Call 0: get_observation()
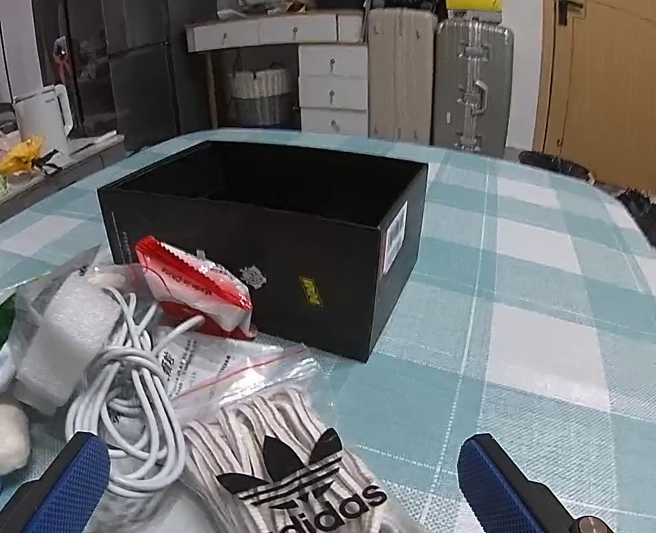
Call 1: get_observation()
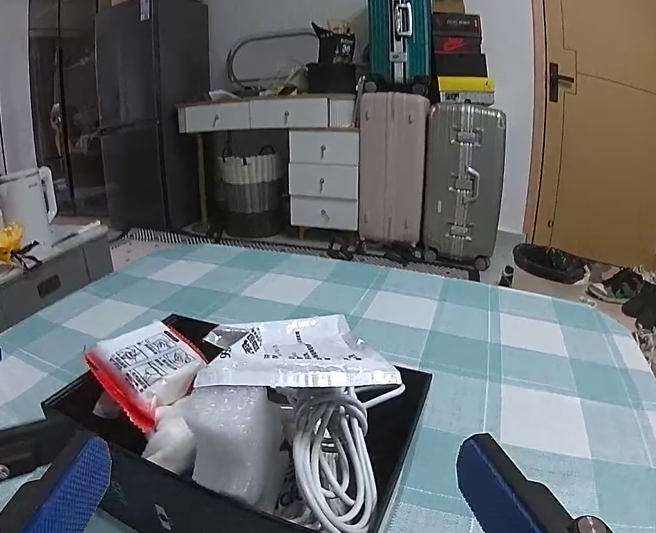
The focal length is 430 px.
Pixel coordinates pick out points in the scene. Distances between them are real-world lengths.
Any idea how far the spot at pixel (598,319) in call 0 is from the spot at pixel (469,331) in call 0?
Just about 107 millimetres.
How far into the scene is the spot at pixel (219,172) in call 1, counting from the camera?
Maybe 2200 millimetres.
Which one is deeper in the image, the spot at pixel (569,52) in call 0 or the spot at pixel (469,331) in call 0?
The spot at pixel (569,52) in call 0 is farther.
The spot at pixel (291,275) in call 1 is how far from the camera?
Close to 549 millimetres.
